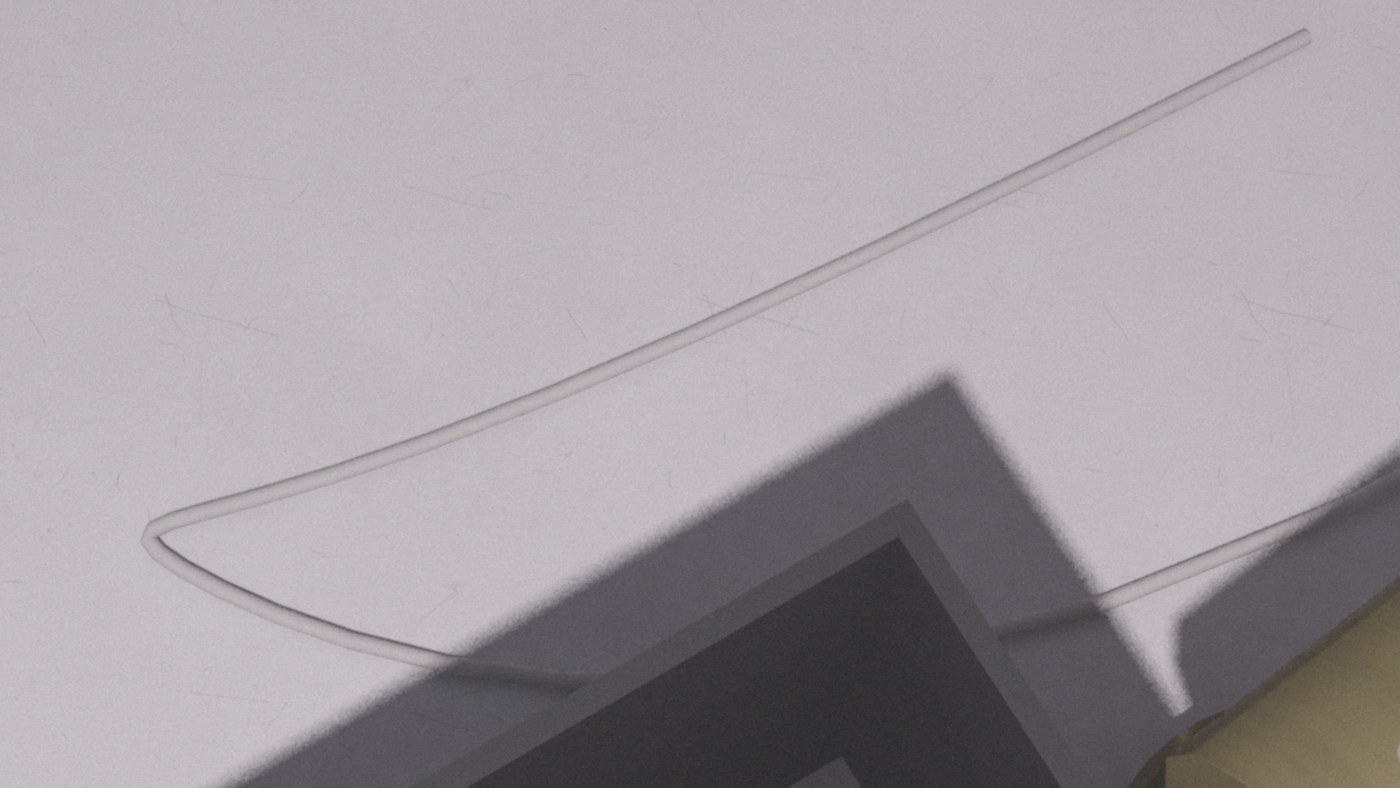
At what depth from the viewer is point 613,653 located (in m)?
0.81

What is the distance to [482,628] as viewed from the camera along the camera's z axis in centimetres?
80.8

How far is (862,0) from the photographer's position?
0.88m

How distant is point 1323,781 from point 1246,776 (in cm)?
1.6

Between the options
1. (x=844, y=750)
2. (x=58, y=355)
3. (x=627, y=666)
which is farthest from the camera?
(x=58, y=355)

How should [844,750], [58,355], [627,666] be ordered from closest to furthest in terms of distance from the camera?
[627,666] → [844,750] → [58,355]

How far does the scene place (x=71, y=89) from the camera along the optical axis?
863 mm

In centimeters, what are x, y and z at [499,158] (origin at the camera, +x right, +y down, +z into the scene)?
(-6.1, -7.2, 85.7)

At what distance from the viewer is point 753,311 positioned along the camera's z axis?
0.84 metres

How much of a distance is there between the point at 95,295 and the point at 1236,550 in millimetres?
344

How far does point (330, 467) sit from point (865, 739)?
0.18 meters

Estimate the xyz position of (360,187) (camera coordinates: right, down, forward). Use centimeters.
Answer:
(-10.3, -6.3, 85.3)

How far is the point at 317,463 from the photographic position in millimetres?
824

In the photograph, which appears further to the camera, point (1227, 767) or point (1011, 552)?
point (1011, 552)

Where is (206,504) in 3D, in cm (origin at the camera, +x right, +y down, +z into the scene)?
(-14.3, 3.2, 81.4)

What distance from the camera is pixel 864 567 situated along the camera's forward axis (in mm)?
596

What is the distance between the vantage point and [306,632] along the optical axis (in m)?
0.80

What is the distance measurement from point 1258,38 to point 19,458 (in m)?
0.40

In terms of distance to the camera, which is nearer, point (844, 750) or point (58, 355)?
point (844, 750)

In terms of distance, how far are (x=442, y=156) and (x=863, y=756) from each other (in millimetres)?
230

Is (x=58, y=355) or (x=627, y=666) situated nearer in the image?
(x=627, y=666)

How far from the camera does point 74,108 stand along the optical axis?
0.86 m

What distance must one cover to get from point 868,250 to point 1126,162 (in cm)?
8.6
